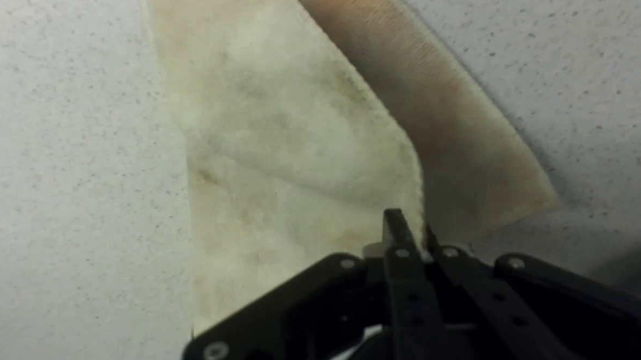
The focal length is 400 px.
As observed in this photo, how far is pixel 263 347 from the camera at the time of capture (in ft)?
0.290

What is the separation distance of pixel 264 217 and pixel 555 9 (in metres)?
0.191

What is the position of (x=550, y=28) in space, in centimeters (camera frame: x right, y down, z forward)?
(11.1, -7.3, 19.1)

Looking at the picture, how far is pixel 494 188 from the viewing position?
0.722 feet

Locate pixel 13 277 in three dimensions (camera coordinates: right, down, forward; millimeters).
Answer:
(-243, 77, 318)

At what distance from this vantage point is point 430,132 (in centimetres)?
21.6

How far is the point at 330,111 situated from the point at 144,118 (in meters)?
0.120

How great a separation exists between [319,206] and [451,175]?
7.7 cm

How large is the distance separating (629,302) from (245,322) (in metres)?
0.097

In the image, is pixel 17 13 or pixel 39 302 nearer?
pixel 17 13

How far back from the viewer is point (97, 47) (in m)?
0.236

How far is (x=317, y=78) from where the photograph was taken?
0.678ft

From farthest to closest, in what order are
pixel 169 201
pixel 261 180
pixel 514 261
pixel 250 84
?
pixel 169 201 → pixel 261 180 → pixel 250 84 → pixel 514 261

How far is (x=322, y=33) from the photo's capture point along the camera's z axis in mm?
199

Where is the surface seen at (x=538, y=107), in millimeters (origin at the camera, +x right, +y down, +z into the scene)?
(113, -37, 204)

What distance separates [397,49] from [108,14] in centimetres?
16.3

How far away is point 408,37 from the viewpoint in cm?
20.0

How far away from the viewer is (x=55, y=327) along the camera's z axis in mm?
331

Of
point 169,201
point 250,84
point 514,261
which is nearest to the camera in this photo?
point 514,261

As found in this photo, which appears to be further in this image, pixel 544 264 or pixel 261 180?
pixel 261 180

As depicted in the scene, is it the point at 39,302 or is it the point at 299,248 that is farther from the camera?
the point at 39,302

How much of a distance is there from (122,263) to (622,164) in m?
0.324

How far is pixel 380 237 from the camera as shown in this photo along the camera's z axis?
22.2 centimetres
